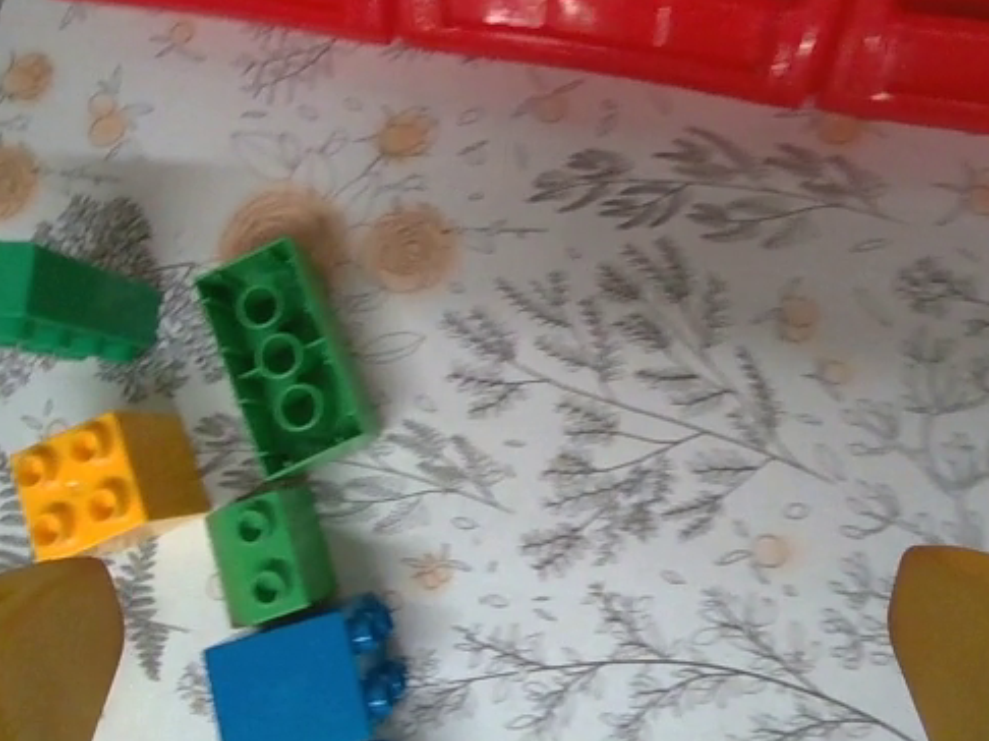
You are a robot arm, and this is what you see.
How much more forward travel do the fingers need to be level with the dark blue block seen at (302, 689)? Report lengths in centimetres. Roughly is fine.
7cm
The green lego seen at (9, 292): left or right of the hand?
left
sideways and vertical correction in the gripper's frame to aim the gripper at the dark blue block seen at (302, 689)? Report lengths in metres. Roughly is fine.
0.05m to the left, 0.10m down
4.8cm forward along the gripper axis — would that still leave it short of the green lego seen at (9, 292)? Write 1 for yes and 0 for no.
1
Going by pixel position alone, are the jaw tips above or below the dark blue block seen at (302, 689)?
above
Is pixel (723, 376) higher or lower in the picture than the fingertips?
higher
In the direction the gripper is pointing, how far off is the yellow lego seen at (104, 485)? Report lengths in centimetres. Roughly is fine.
10cm
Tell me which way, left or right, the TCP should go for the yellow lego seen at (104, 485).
left
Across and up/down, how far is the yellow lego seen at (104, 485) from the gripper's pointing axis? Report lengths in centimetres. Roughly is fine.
10cm to the left, 6cm down
